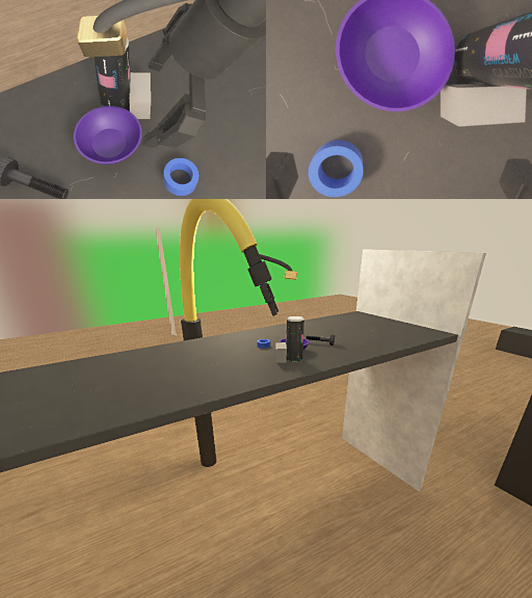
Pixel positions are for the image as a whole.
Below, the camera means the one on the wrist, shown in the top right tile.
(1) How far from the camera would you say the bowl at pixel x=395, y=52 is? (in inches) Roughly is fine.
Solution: 9 in
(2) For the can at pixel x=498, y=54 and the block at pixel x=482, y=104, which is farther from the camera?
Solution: The block
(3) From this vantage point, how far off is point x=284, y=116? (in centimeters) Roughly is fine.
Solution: 22 cm
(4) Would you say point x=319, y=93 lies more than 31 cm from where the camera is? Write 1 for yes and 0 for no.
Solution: 0
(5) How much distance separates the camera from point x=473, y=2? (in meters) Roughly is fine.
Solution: 0.23 m
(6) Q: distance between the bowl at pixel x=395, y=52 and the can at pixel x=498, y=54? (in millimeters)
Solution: 97 mm
